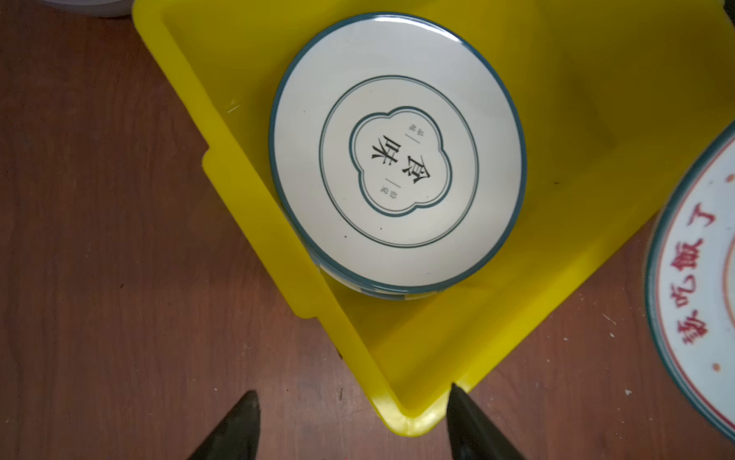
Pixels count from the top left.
Of the spot at (315,249) and the spot at (359,159), is the latter farther from the camera? Yes or no? -> Yes
Roughly how far is the spot at (315,249) from the spot at (673,264) in the actual scene? Write numbers in words. -> Nineteen centimetres
Not the pixel distance, the real one: how far is the spot at (359,159) from the spot at (372,219)? Write numbers in words. -> Four centimetres
does the camera sit more than 60 centimetres from the spot at (419,30)
Yes or no? -> No
Between the spot at (80,328) and the spot at (673,264), which is nearer the lens? -> The spot at (673,264)
The spot at (292,169) is how far from the camera? Write numbers in words. -> Nineteen centimetres
Need depth of the spot at (372,219) from the camera. Write numbers in words. -> Twenty-one centimetres
How distant is the spot at (419,30) from the spot at (292,169)? Write numbers in words. -> Fifteen centimetres
